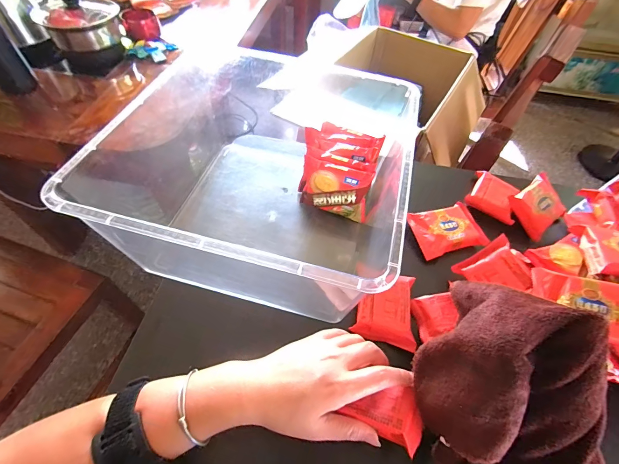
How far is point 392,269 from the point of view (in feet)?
0.77

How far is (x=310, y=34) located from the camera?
1397 mm

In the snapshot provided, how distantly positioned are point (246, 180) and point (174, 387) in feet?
1.00

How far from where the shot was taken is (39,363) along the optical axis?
25.61 inches

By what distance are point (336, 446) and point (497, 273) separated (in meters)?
0.31

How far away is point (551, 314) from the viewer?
0.19 meters

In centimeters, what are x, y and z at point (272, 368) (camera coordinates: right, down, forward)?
(-3.2, 11.6, 26.6)

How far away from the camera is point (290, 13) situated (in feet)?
6.38

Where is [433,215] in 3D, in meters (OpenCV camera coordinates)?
(0.171, -0.023, 0.431)

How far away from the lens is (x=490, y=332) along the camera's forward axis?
21.4 cm

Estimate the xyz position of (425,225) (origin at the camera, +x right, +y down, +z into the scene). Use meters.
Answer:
(0.158, -0.009, 0.425)

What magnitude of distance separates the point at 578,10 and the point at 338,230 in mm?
1281

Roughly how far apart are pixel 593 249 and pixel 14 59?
1.04 meters

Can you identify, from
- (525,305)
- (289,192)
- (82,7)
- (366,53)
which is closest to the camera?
(525,305)

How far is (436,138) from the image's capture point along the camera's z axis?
69.1 cm

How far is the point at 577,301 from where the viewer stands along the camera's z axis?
317 millimetres

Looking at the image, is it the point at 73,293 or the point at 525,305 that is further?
the point at 73,293

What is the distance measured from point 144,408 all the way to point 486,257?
38.3 cm

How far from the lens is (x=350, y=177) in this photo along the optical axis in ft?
1.31

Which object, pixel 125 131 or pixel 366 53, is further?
pixel 366 53

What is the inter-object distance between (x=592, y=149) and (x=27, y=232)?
125.27 inches

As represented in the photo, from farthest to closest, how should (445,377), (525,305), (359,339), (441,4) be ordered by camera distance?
(441,4) → (359,339) → (445,377) → (525,305)

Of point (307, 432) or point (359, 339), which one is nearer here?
point (307, 432)
